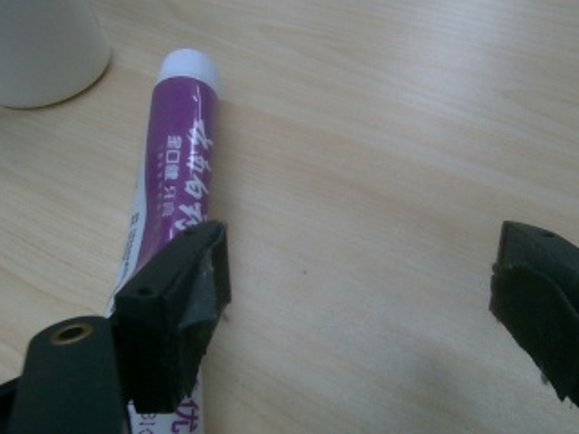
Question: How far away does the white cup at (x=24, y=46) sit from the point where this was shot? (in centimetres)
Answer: 18.6 cm.

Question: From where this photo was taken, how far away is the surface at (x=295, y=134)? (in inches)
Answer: 7.4 in.

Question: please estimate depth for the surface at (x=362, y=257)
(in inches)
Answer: 5.9 in.

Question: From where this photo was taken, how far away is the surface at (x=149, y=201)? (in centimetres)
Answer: 14.4 cm.

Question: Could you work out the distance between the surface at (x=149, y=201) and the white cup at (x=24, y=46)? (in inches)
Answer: 4.2 in.

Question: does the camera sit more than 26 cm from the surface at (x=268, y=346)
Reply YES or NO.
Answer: NO.

